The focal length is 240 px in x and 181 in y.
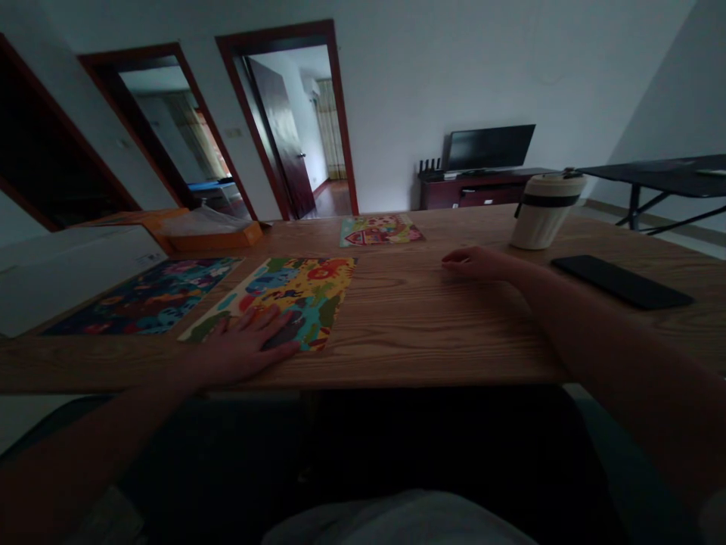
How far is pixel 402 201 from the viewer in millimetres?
2697

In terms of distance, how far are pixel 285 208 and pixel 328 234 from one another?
253.9 cm

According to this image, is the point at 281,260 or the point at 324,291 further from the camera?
the point at 281,260

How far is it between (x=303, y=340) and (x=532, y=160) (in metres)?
3.21

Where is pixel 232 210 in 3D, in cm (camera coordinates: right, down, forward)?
(-274.7, -173.8, 490.3)

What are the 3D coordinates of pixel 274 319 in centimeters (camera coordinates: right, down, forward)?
(-14.2, 9.9, 38.0)

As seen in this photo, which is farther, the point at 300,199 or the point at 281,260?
the point at 300,199

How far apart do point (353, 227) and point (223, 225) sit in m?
0.37

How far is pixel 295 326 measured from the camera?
36.8 cm

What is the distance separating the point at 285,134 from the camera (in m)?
2.62

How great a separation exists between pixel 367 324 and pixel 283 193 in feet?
9.41

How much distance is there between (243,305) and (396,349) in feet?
0.94

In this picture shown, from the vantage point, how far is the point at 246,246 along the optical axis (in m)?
0.70

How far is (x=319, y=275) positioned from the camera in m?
0.50

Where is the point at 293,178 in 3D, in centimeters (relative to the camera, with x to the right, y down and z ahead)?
(-87.3, -155.2, 290.4)

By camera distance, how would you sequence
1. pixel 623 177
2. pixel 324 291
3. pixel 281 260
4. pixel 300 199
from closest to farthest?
pixel 324 291, pixel 281 260, pixel 623 177, pixel 300 199

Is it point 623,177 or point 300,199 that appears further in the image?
point 300,199

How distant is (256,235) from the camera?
73.0 centimetres

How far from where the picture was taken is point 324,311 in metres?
0.40

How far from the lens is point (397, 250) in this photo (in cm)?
58.5

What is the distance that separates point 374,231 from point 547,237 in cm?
41.4

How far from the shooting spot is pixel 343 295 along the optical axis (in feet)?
1.43

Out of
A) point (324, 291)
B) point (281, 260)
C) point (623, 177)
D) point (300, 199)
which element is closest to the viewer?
point (324, 291)
